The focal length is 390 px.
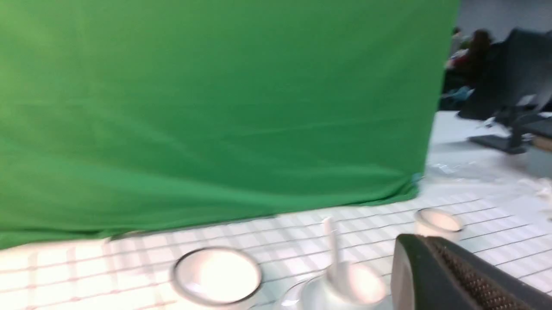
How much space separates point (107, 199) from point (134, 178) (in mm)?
50

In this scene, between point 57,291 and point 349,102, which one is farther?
point 349,102

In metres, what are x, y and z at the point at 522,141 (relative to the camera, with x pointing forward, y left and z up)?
(1.342, -0.842, 0.064)

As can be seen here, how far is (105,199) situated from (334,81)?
0.43 meters

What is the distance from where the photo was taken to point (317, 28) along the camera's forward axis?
0.65 meters

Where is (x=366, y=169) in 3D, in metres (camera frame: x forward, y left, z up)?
(0.823, -0.188, -0.021)

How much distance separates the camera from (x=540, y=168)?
119.7 centimetres

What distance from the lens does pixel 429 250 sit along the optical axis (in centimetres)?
8.9

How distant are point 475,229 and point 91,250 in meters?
0.72

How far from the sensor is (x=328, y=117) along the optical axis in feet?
2.40

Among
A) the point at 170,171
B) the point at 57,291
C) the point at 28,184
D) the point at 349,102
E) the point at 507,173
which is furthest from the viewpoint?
the point at 507,173

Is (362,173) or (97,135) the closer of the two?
(97,135)

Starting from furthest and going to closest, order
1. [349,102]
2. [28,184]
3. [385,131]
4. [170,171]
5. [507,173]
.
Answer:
[507,173]
[385,131]
[349,102]
[170,171]
[28,184]

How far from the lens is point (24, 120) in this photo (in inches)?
20.26

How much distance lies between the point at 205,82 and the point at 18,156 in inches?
10.80

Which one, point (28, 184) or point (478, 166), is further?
point (478, 166)

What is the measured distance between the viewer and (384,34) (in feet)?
2.35

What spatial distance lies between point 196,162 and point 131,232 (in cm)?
15.3

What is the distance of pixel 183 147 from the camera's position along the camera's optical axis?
2.053 ft

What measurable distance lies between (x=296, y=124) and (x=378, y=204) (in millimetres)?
289

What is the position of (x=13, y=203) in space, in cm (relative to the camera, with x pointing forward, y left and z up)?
(54.2, 36.6, -6.1)

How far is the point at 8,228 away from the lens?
55.0cm

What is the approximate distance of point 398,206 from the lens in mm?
859
